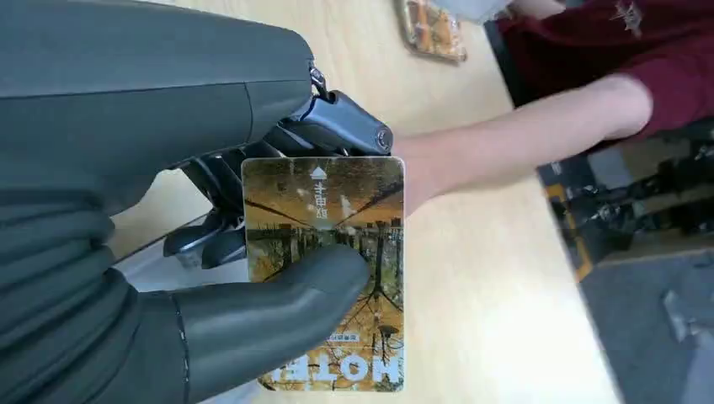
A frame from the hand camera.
sensor-to-spot at column 508, row 50 distance: 0.543 m
the spot at column 544, row 88 camera distance: 0.518 m
line length the spot at column 508, row 50 to the spot at column 544, row 88: 0.083 m
